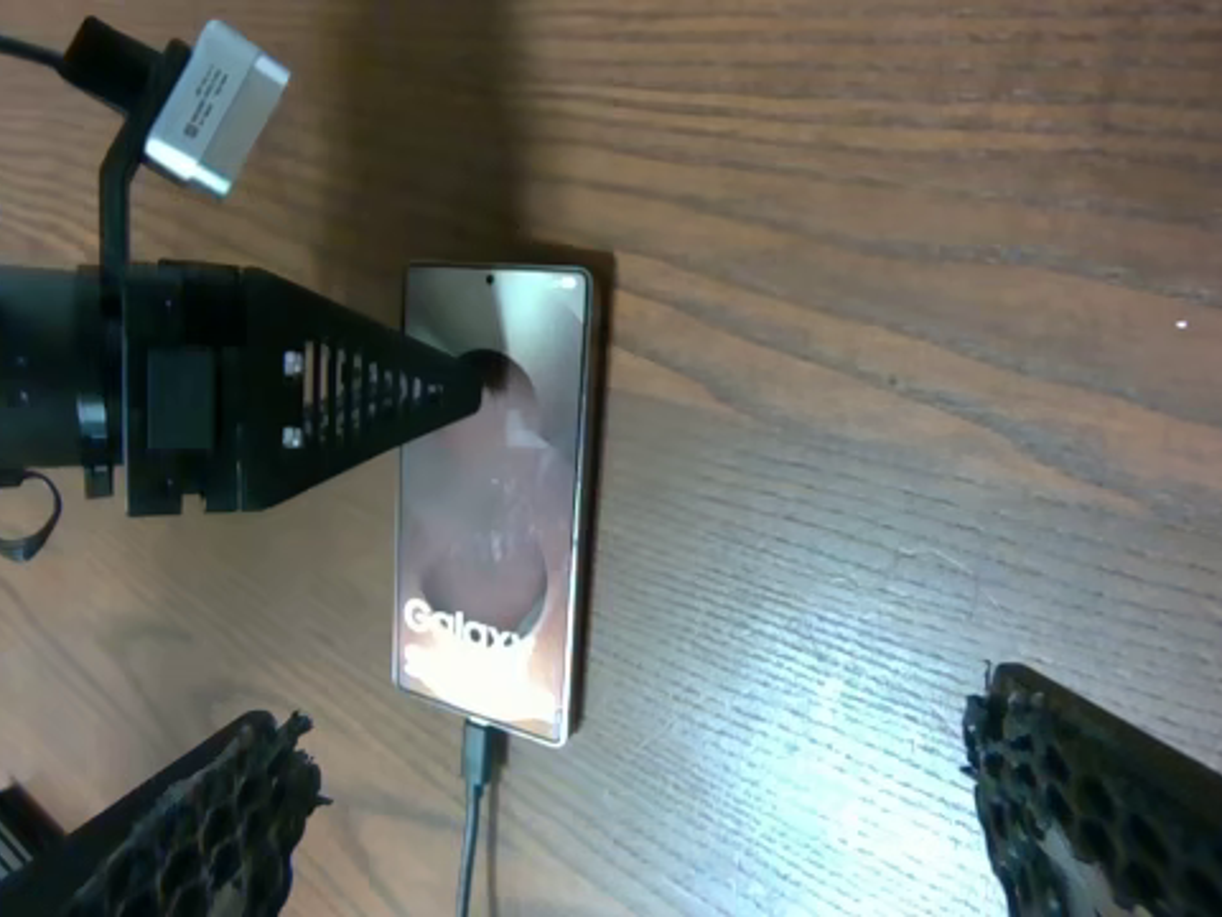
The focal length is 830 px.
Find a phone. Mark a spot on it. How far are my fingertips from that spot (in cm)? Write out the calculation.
Where the fingertips would meet: at (604, 758), depth ≈ 9.5 cm
Phone: at (492, 472), depth ≈ 28.7 cm
Forward = object depth - fingertip depth = 28.7 - 9.5 = 19.2 cm
Right of the fingertips ≈ -3.9 cm
Down from the fingertips ≈ -2.9 cm
Distance = √(forward² + right² + down²) = √(19.2² + (-3.9)² + (-2.9)²) = 19.8 cm
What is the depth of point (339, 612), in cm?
35.9
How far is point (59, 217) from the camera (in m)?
0.466
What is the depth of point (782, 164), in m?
0.229
